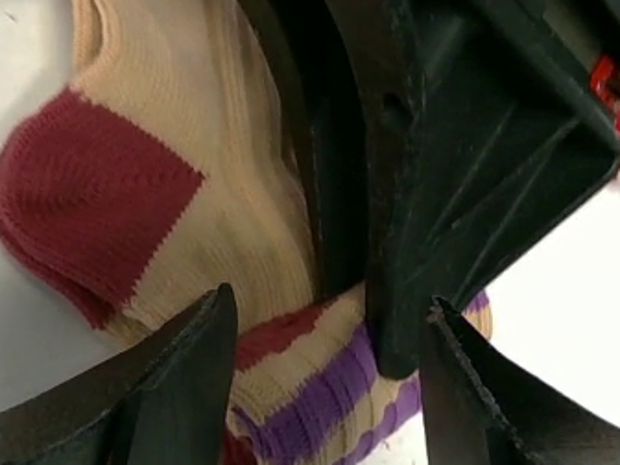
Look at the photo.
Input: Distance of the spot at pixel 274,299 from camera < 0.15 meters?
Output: No.
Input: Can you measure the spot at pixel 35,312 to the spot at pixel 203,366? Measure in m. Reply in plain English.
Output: Around 0.061 meters.
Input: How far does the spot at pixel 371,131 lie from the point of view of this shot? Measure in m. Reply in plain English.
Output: Roughly 0.146 meters.
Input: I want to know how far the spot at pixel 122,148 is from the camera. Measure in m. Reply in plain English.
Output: 0.172 meters, roughly.
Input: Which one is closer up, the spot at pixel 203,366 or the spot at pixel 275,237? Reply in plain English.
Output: The spot at pixel 203,366 is closest.
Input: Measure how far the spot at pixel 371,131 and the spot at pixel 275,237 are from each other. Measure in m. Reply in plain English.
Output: Around 0.053 meters, point to point.
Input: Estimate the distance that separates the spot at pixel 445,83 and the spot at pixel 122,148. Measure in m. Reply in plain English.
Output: Best guess: 0.079 meters.
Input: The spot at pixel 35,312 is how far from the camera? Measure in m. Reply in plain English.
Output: That's 0.163 meters.
